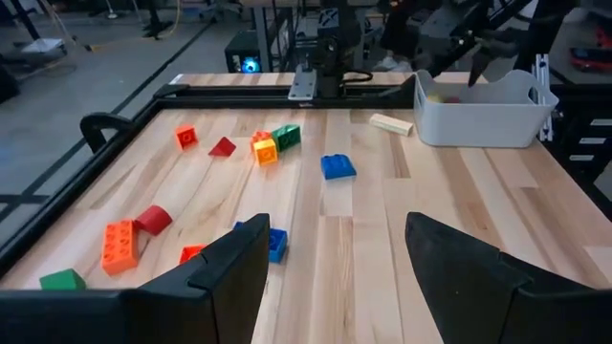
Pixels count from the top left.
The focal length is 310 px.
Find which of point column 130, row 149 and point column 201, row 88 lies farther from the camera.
Point column 201, row 88.

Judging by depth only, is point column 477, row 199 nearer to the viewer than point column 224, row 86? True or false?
True.

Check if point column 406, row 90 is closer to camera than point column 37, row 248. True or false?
False.

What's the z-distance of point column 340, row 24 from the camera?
53.0 cm.

